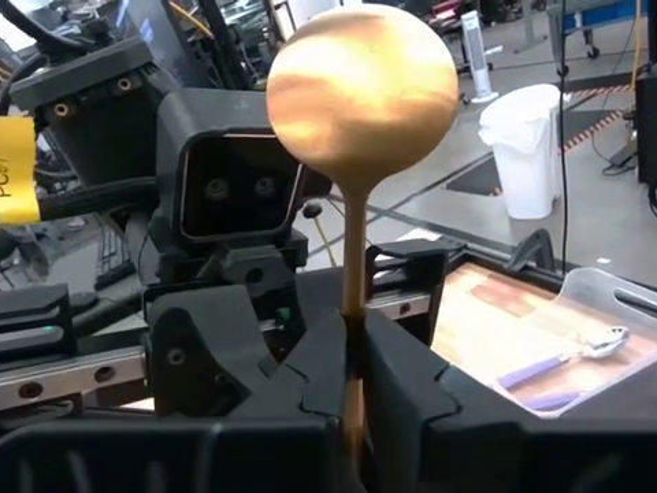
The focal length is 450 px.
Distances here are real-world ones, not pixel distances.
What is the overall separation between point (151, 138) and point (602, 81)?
4.493 meters

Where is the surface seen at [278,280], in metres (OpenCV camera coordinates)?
(-0.019, 0.013, 0.168)

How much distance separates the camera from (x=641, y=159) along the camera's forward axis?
2.205 meters

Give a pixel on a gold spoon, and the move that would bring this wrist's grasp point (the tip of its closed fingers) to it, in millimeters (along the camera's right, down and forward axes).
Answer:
[360, 89], offset (-1, -50, -22)

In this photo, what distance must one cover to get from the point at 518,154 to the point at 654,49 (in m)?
1.329

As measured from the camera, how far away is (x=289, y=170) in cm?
16.7

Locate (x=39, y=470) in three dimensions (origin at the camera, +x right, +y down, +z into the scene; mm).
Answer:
(-23, 18, 35)

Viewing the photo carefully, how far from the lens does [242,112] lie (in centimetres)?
15.6

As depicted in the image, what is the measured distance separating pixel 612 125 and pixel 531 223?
52.95 inches

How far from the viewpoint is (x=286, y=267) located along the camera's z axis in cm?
17.0

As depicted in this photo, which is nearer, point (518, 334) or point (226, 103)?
point (226, 103)

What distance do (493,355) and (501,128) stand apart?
192.7 centimetres

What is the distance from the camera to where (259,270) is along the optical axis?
0.547 feet

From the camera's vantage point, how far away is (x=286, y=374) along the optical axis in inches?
2.79

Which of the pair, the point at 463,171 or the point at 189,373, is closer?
the point at 189,373

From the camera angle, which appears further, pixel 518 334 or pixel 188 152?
pixel 518 334

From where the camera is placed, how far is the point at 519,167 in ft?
7.670

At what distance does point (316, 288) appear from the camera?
0.504 feet
